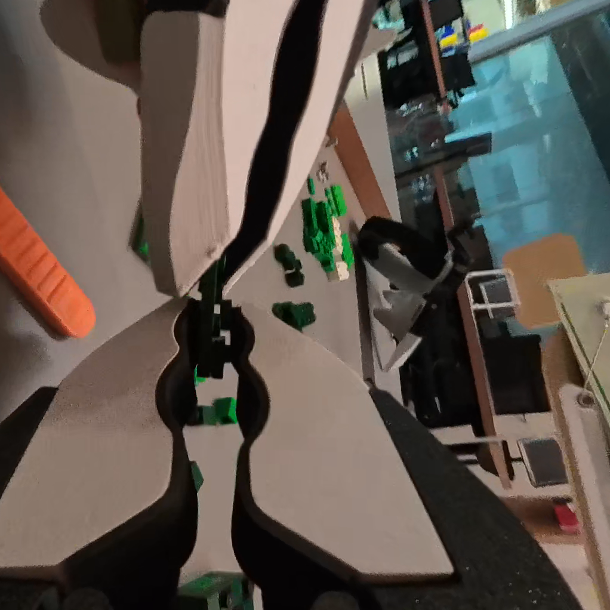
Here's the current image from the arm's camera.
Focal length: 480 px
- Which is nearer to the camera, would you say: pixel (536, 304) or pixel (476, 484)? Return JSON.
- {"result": "pixel (476, 484)"}
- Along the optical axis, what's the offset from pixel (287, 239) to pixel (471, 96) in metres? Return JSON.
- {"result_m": 5.23}
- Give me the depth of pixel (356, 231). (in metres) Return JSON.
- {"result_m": 0.60}
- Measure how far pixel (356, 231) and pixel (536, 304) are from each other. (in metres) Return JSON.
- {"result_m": 1.53}
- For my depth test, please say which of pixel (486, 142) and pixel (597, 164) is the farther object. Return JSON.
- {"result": "pixel (597, 164)"}
